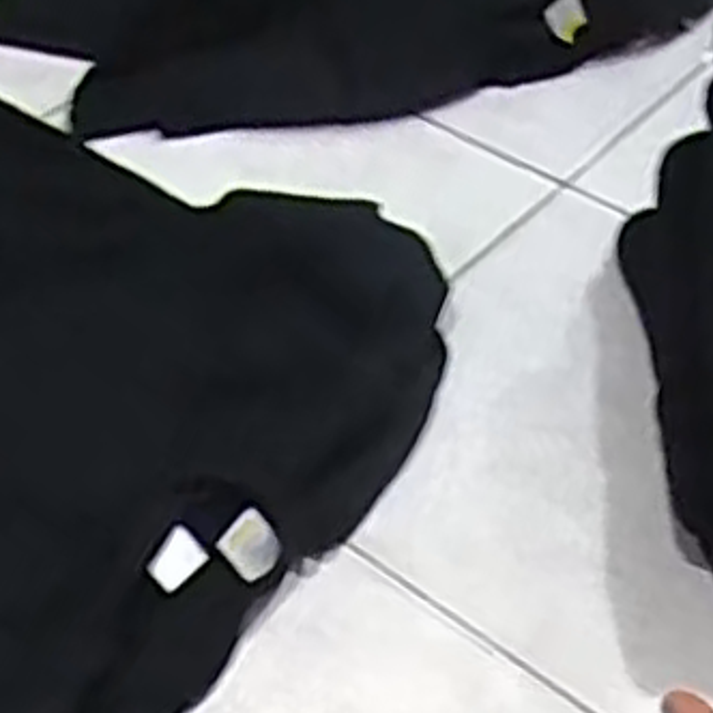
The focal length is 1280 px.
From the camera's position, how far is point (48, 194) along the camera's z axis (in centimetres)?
100.1

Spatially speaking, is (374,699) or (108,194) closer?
(374,699)

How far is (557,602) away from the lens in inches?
30.03

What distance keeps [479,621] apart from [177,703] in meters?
0.178

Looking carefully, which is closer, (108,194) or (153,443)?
(153,443)

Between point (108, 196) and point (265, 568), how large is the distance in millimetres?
371

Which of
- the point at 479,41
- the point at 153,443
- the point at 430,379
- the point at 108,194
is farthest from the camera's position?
the point at 479,41

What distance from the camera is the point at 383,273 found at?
908 mm

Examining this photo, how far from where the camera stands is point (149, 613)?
0.736 meters

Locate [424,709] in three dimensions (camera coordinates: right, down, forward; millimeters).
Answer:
(37, 194, 710)

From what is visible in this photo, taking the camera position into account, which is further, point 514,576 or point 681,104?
point 681,104

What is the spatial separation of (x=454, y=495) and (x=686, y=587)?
0.487ft

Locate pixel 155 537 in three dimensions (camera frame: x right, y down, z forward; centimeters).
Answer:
(-12.0, 10.8, 76.2)

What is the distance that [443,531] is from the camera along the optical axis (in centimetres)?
78.8

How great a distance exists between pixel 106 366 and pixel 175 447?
0.079 m

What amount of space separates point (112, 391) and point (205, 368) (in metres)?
0.063

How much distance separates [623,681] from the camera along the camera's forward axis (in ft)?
2.387

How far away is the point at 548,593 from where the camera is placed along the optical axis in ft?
2.512

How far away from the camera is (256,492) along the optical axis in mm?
780

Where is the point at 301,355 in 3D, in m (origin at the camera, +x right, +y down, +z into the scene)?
(-0.036, -0.001, 0.844)

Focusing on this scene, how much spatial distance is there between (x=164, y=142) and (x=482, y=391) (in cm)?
38.6

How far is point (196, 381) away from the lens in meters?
0.828

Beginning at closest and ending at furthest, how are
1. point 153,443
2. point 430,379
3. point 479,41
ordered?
1. point 153,443
2. point 430,379
3. point 479,41
